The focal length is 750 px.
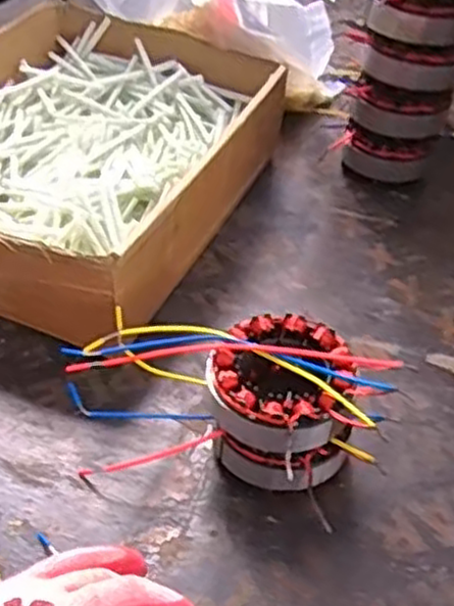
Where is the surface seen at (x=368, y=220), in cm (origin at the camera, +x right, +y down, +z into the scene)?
(12.3, -6.9, 67.7)

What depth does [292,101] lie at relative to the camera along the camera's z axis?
2.528 feet

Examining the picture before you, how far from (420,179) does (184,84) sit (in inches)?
9.10

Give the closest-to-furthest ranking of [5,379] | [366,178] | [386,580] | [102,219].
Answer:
[386,580], [5,379], [102,219], [366,178]

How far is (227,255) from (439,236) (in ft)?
0.614

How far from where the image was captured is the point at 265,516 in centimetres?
44.2

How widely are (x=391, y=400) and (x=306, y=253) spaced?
0.168 m

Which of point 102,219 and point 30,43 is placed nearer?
point 102,219

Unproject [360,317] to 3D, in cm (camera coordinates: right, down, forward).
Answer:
(10.2, 1.3, 58.2)

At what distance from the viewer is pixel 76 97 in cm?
69.5

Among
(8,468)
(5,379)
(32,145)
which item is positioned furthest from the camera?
(32,145)

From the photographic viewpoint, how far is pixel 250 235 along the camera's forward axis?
654 mm

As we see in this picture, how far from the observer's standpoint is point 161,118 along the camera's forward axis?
2.209 feet

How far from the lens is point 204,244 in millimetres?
624

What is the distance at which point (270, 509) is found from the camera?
445 mm

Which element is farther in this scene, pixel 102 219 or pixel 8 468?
pixel 102 219

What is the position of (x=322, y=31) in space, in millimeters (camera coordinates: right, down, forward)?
(81, -227, 687)

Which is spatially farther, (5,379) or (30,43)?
(30,43)

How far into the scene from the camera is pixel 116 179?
22.91 inches

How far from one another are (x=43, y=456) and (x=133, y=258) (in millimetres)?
139

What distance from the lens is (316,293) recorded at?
23.61 inches

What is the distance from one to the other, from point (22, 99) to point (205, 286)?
234 mm

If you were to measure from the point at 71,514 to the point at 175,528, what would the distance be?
0.063 metres
